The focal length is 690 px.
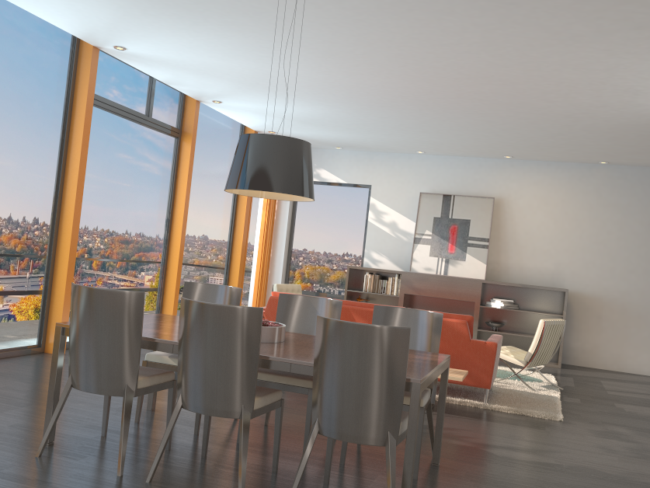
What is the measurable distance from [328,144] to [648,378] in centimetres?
607

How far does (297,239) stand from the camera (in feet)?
40.2

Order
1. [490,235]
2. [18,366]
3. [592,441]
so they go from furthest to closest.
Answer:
[490,235] > [18,366] > [592,441]

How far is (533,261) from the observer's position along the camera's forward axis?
10971 millimetres

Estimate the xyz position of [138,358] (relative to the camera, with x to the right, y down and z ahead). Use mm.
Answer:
(-1018, 625, 3752)

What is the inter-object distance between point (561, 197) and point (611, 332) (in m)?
2.20

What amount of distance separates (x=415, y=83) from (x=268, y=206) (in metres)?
5.31

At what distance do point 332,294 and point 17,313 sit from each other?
6229 millimetres

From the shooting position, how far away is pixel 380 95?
7827 millimetres

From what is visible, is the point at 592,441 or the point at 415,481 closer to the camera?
the point at 415,481

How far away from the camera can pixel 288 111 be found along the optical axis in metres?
9.21

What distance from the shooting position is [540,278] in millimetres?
10927

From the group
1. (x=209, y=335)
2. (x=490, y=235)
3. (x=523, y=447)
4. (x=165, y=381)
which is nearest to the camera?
(x=209, y=335)

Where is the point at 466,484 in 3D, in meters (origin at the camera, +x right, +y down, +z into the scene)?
(0.84, 1.43, 4.12)

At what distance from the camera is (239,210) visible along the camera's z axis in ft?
35.9

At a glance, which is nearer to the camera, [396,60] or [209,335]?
[209,335]

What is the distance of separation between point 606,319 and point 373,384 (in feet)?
27.7

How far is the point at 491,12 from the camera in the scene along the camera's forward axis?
5004mm

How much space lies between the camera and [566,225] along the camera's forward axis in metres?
10.9

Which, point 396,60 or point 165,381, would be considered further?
point 396,60

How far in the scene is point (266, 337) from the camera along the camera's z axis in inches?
162

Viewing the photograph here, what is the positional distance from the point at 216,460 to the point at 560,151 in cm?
767

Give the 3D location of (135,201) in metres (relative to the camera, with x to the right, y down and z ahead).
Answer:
(-2.29, -0.51, 8.30)
